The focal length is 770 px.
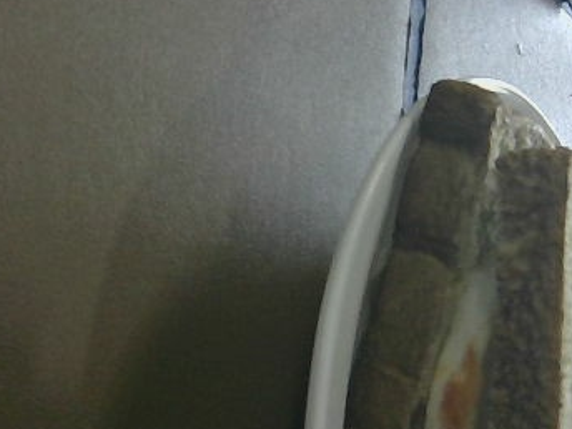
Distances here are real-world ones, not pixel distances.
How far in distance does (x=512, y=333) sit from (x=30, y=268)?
0.305 feet

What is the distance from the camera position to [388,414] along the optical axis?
16.2cm

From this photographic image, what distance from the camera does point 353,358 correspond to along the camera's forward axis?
0.16 meters

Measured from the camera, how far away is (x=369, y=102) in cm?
22.8

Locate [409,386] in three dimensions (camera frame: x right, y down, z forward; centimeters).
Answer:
(2.5, 3.5, 16.2)

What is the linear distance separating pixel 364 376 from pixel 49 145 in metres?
0.08

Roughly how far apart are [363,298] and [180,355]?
41 mm

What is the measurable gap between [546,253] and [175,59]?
88mm

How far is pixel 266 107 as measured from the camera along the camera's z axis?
0.631 feet

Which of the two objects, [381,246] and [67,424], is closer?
[67,424]

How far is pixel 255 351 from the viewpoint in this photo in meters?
0.19

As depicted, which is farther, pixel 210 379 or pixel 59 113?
pixel 210 379

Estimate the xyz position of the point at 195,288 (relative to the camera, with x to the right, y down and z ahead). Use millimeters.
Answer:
(-20, 16, 173)

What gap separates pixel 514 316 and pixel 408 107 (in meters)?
0.10

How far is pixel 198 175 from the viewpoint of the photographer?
174mm

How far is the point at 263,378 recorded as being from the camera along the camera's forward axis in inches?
7.48

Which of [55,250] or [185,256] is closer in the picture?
[55,250]

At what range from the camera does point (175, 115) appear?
16.9 centimetres

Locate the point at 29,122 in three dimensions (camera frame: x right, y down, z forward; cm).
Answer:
(-4.7, -1.7, 14.1)

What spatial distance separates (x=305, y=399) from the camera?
203 mm

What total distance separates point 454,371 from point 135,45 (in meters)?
0.09
